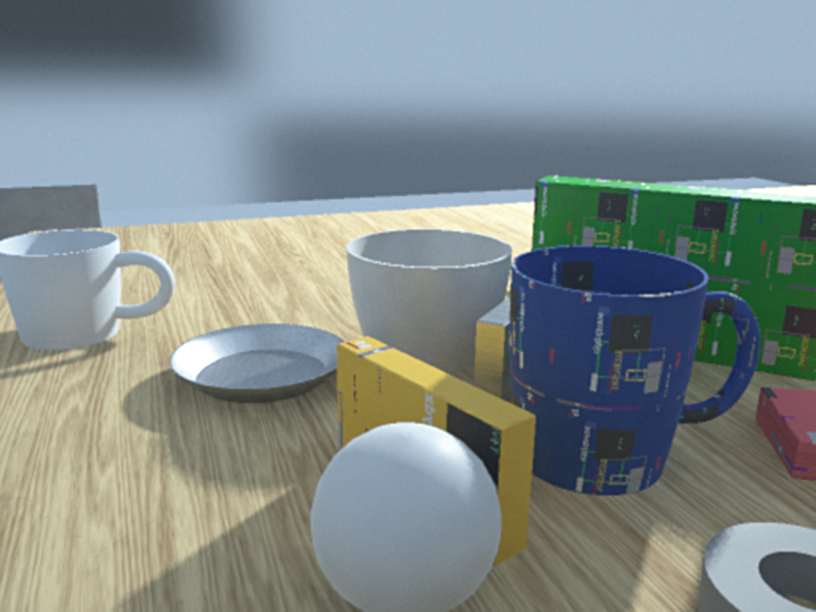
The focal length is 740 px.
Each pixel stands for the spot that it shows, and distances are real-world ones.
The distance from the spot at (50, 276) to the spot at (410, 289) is 23.6 centimetres.
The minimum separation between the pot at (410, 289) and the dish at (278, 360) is 1.4 centimetres.
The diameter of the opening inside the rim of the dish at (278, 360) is 10.5 centimetres.
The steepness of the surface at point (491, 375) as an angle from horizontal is 90°.
